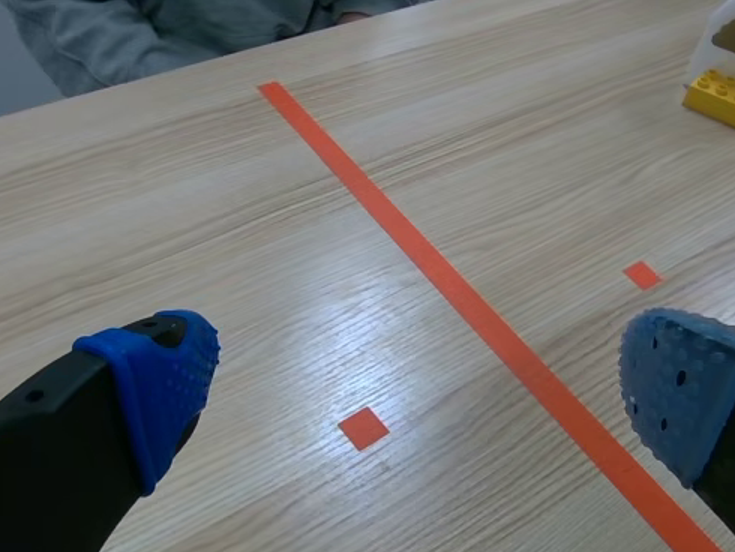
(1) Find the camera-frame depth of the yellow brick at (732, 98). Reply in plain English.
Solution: Depth: 50.3 centimeters.
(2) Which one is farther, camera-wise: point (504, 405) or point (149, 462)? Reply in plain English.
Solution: Point (504, 405) lies farther out.
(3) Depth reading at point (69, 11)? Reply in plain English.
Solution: About 64.0 centimeters.
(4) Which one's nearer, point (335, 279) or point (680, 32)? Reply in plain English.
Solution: That's point (335, 279).
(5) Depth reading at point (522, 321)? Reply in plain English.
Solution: 35.9 centimeters.
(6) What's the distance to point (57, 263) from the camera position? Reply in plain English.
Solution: Maybe 38.3 centimeters.
